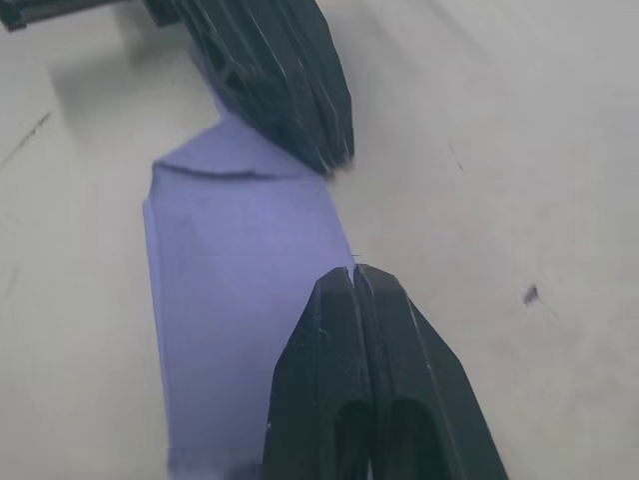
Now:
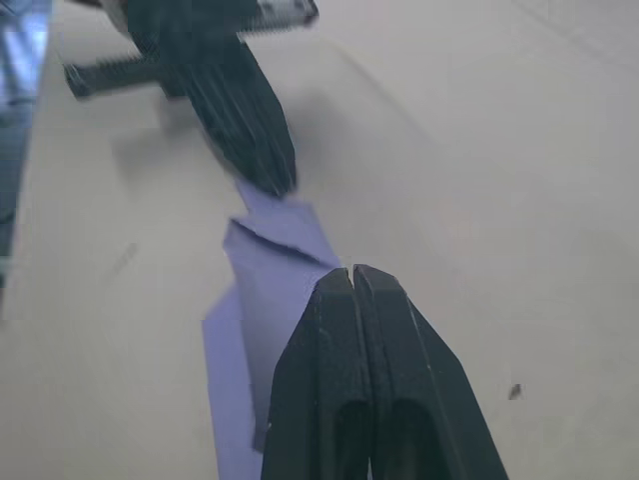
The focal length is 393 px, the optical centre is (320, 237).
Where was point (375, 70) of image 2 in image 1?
out of view
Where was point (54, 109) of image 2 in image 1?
out of view
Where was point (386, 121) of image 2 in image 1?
out of view
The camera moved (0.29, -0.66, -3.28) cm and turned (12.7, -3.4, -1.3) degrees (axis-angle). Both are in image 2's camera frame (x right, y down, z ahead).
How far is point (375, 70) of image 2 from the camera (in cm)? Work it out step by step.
Same point in image 1: out of view, so can't triangulate
Depth: about 22.7 cm
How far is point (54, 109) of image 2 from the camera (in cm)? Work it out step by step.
Same point in image 1: out of view, so can't triangulate
Depth: about 18.2 cm
